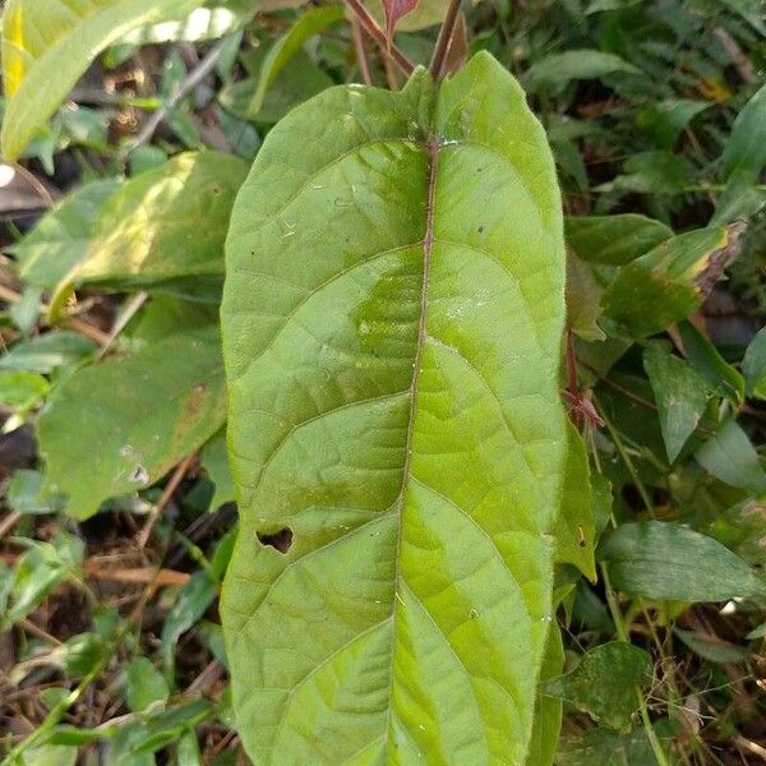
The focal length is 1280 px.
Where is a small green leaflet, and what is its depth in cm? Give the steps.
Position in the image: (675, 396)
Endpoints: (663, 345), (677, 456)
Span in the image = sqrt((677 - 663)^2 + (456 - 345)^2) = 112 px
Real span: about 4.0 cm
Depth = focal length * real span / span in the image = 1280 * 4.0 / 112 = 45.7 cm
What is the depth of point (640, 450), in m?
0.489
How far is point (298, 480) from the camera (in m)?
0.388
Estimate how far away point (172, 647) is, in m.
0.573
